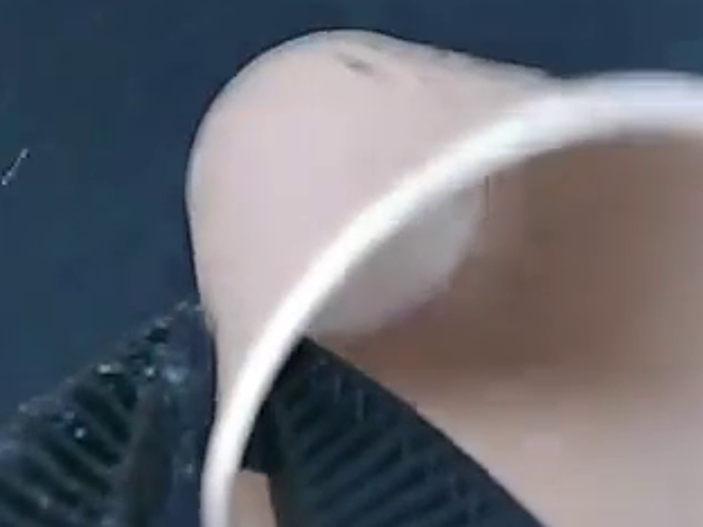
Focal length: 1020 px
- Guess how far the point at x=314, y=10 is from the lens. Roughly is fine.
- Around 22 centimeters.
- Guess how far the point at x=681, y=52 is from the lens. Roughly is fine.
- Around 27 centimeters.
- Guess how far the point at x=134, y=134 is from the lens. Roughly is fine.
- Around 21 centimeters.
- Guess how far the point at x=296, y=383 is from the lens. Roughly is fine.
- Around 12 centimeters.
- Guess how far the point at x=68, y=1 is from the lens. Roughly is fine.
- Around 20 centimeters.
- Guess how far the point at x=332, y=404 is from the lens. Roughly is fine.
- Around 11 centimeters.
